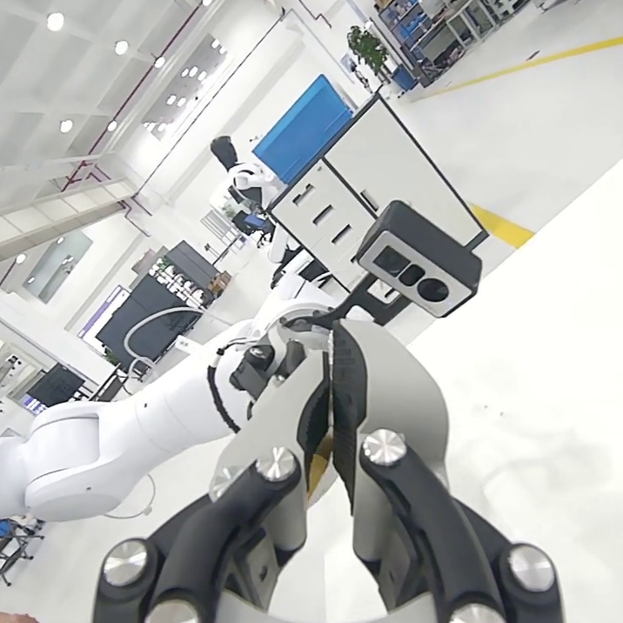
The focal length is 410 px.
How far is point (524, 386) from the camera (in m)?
0.404
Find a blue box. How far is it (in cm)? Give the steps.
Position in the image: (318, 117)
Edge pixels: (269, 168), (338, 94)
Span in pixels = sqrt((338 - 269)^2 + (168 - 94)^2) = 101 px
Real span: about 44.5 cm
Distance = focal length * real span / span in pixels = 410 * 44.5 / 101 = 180.6 cm
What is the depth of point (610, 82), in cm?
220.1
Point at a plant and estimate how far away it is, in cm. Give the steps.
Position in the image: (364, 43)
Edge pixels: (350, 30), (385, 65)
Span in pixels = sqrt((385 - 350)^2 + (65 - 30)^2) = 49 px
Real span: about 67.5 cm
Distance = focal length * real span / span in pixels = 410 * 67.5 / 49 = 564.8 cm
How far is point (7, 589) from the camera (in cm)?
487.3
